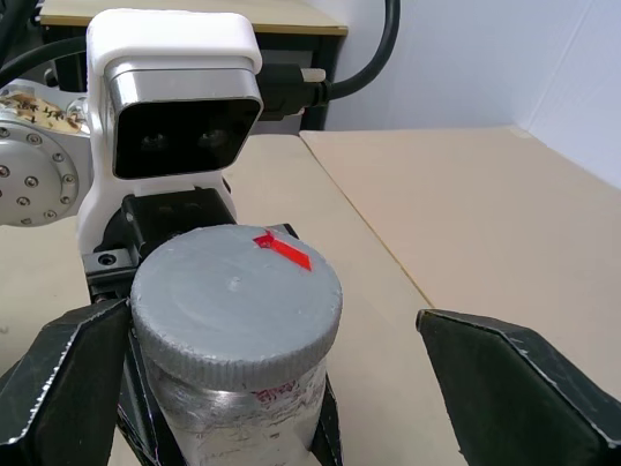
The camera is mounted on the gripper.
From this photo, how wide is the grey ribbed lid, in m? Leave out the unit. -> 0.044
